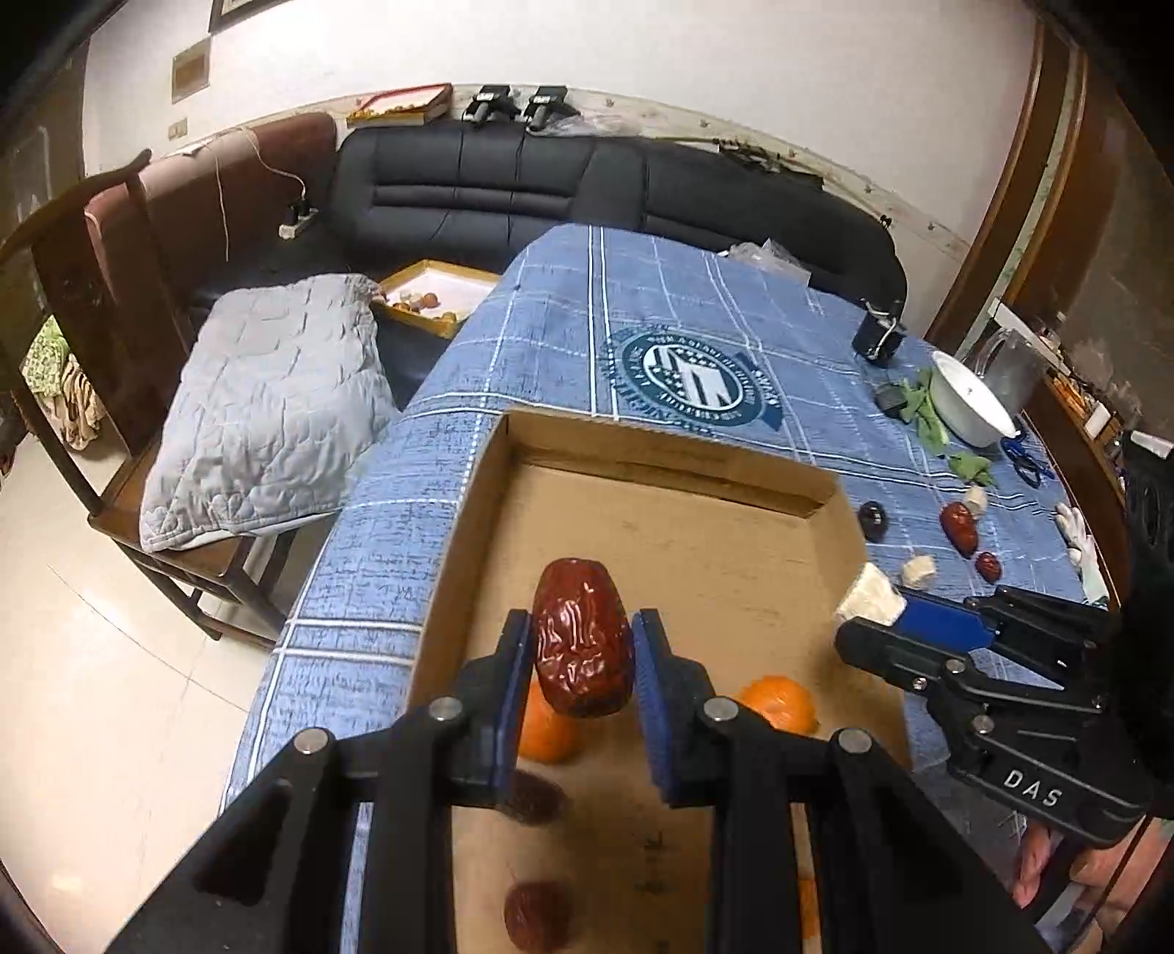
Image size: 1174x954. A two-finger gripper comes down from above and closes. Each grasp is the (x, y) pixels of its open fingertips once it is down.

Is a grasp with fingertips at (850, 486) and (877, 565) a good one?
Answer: No

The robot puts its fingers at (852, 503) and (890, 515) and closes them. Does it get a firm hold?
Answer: Yes

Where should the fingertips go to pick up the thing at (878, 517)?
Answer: [[867, 540], [880, 498]]

